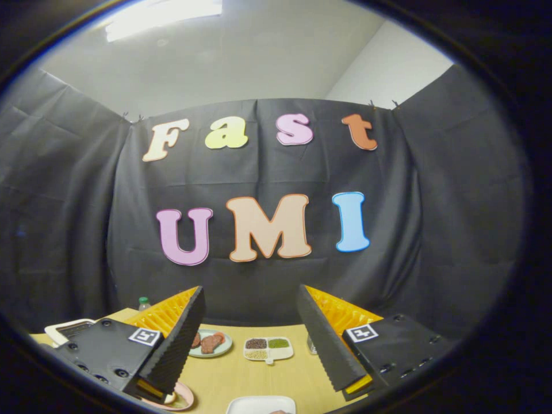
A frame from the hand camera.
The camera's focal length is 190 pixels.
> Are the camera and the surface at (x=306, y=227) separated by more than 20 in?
yes
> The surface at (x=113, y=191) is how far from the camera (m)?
0.830 m
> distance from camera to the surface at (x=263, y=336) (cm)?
58.3 cm
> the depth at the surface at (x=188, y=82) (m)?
1.381 m
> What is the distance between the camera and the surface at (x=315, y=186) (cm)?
86.3 cm
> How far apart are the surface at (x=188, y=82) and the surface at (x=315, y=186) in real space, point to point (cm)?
181.0 cm
